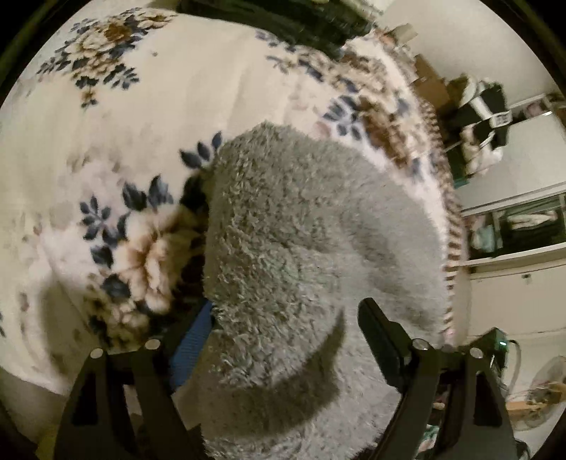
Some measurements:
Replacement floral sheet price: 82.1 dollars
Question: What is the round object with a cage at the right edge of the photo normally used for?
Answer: Blowing air to cool people

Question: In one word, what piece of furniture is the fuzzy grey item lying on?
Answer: Bed

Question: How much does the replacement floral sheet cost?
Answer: 82.1 dollars

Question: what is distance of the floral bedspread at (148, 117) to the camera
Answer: 15.3 cm

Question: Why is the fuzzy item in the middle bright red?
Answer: It isn't red; the fuzzy item is grey.

